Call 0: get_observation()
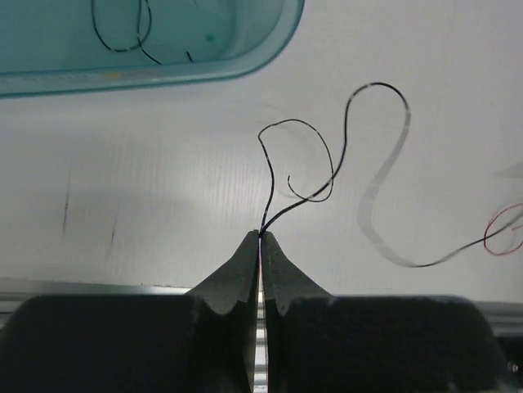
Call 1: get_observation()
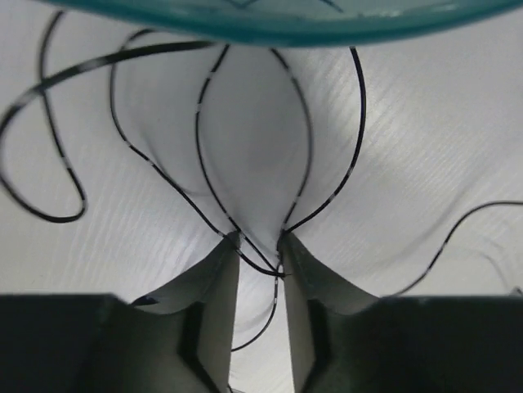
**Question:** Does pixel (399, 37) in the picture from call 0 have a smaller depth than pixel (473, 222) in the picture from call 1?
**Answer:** no

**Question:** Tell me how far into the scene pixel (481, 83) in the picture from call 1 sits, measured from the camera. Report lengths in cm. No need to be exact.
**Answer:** 11

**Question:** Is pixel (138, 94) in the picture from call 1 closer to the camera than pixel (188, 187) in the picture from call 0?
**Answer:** yes

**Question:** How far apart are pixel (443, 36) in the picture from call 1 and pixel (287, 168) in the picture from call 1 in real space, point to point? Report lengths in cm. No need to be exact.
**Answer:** 7

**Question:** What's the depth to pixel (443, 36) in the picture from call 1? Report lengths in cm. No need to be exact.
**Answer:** 11

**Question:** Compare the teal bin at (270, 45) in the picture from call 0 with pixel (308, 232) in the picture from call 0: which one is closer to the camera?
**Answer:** teal bin at (270, 45) in the picture from call 0

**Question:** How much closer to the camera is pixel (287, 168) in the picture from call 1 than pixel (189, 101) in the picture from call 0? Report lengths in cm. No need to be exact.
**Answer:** 17

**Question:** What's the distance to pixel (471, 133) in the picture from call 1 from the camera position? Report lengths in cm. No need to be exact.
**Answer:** 12

